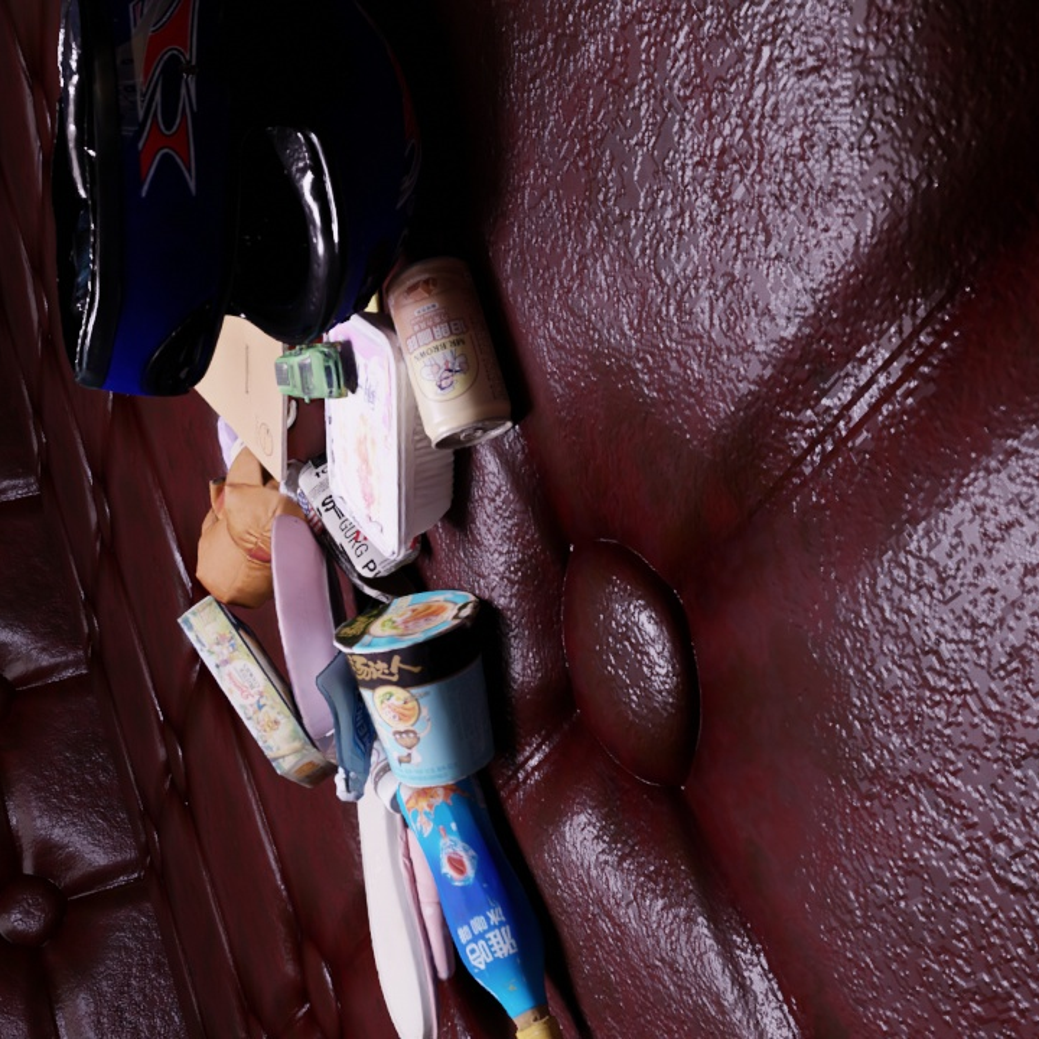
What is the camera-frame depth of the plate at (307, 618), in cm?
112.2
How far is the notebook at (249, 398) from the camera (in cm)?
114.3
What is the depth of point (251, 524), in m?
1.195
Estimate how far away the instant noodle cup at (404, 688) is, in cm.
97.5
